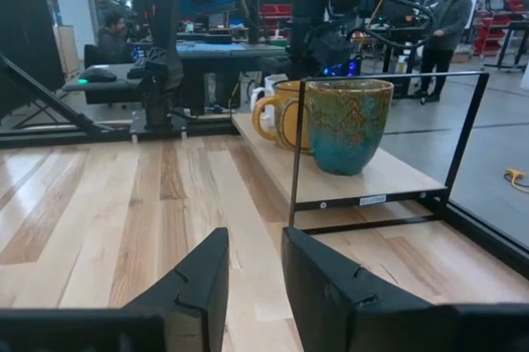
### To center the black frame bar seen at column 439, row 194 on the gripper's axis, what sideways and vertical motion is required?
Right by 26.0 centimeters, down by 10.1 centimeters.

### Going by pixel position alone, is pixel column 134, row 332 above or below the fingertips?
Below.

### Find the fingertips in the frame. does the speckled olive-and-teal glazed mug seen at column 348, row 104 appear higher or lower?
Higher.

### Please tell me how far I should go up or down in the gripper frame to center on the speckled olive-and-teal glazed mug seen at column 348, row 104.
Up by 0.8 centimeters.

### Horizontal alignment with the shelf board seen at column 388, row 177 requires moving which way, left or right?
Right.

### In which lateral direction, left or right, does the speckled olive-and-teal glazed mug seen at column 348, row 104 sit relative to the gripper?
Right.

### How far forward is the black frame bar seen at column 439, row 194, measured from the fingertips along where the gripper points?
28.0 centimeters.

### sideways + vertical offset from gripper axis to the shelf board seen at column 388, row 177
Right by 20.8 centimeters, down by 8.9 centimeters.

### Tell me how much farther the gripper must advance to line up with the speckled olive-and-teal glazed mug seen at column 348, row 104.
29.3 centimeters.

